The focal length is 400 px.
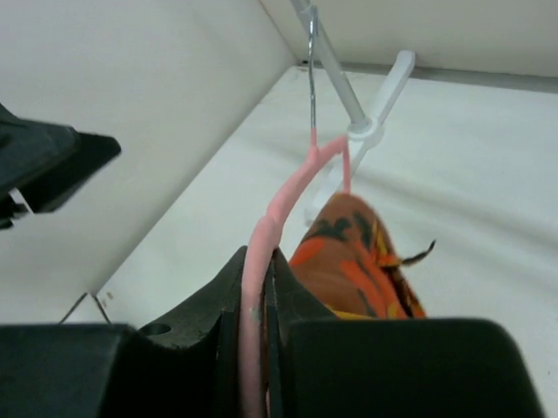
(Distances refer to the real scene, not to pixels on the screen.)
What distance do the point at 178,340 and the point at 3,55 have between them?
30.27 inches

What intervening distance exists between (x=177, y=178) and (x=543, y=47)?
0.71 m

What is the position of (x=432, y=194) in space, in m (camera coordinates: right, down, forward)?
(0.215, -0.021, 0.552)

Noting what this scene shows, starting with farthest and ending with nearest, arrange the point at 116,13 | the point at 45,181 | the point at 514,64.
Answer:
the point at 116,13
the point at 514,64
the point at 45,181

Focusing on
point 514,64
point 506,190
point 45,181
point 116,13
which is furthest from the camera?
point 116,13

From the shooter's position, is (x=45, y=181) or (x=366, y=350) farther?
(x=45, y=181)

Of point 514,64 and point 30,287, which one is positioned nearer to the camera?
point 514,64

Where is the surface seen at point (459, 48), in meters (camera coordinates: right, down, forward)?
(0.292, -0.260, 0.632)

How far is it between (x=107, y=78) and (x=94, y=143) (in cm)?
56.2

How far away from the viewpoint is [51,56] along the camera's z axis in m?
0.67

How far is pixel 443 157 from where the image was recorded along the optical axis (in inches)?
22.70

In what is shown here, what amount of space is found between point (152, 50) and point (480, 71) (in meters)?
0.60

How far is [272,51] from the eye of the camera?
934 mm

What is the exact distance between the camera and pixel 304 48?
0.92 m

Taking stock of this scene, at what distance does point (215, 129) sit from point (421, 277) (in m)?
0.60

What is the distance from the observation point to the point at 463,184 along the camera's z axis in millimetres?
535

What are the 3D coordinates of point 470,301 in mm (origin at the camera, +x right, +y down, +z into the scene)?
(217, 105, 447)

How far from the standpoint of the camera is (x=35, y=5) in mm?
638

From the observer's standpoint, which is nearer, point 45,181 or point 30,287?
point 45,181

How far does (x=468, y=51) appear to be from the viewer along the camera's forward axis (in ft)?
2.06

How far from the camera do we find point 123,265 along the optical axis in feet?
2.81

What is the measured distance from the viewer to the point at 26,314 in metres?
0.79

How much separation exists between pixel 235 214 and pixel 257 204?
0.166 ft
